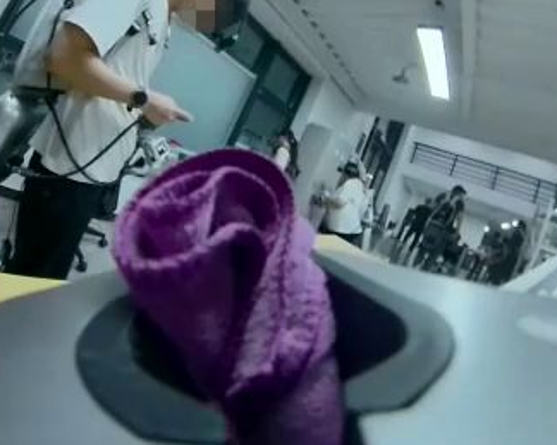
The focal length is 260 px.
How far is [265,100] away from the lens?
10.169 feet

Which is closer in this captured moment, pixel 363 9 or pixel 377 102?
pixel 363 9

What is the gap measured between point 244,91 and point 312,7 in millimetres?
1301

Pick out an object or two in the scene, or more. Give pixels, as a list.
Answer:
- purple cloth [238, 279]

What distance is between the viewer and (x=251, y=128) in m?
3.177

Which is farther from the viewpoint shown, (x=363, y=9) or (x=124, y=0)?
(x=363, y=9)

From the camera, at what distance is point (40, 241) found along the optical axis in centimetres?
57.9

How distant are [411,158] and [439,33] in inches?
145.99

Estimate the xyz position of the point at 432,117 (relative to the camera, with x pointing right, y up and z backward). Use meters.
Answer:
(2.577, 1.531, -3.703)

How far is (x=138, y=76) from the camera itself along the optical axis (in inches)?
21.15

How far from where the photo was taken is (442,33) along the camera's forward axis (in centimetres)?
139.6

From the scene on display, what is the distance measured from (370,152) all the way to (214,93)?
3.077 meters

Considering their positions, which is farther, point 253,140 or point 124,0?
point 253,140

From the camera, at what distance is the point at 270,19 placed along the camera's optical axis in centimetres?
225.4

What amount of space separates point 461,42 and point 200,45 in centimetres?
265.0

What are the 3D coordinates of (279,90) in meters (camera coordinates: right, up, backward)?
(0.037, 1.780, -3.192)

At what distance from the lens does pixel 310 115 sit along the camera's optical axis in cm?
341.1

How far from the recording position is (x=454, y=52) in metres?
1.961
